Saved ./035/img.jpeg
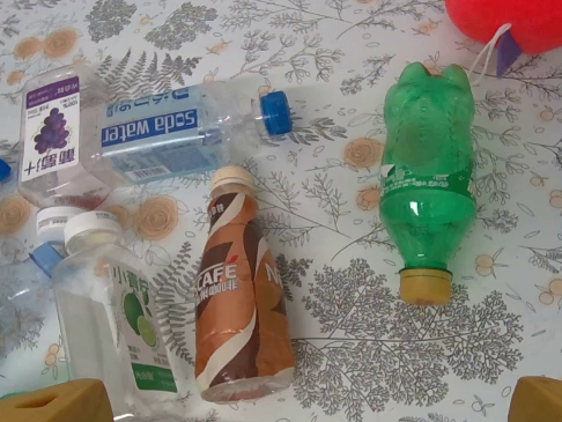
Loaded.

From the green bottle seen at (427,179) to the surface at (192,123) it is 7 inches.
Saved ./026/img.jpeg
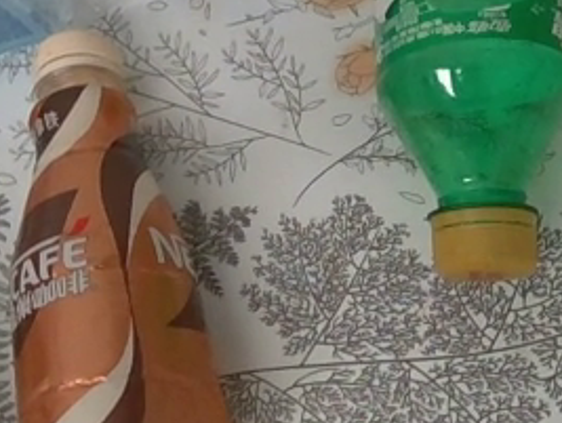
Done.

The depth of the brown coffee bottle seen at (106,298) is 9 inches.
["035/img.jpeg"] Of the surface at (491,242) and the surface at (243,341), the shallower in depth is the surface at (243,341).
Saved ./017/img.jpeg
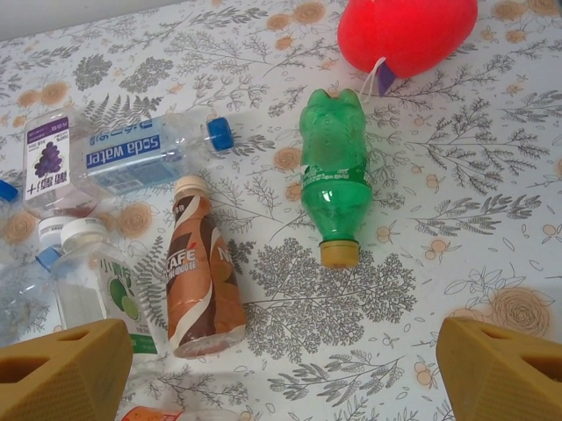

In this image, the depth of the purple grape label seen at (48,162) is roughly 15 inches.
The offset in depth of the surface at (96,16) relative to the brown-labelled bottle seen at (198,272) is 11 inches.
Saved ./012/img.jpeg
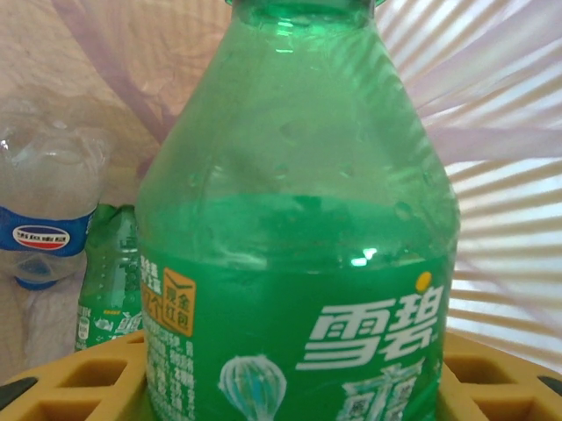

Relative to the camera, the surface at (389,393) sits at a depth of 2 inches.
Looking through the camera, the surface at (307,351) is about 2 inches away.
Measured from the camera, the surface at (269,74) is 2 inches away.
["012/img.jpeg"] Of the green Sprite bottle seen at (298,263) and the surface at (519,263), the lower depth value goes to the green Sprite bottle seen at (298,263).
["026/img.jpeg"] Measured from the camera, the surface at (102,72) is 12 inches away.
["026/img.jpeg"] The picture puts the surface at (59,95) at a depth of 11 inches.
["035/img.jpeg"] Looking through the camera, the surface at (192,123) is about 13 inches away.
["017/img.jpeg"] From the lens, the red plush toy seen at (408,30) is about 12 inches away.
